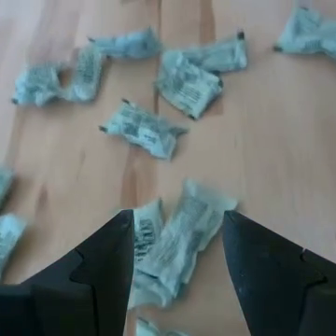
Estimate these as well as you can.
> How far off are the gripper fingertips from the bench sachet at x=179, y=234 in millimeters? Roughly is fine.
roughly 42 millimeters
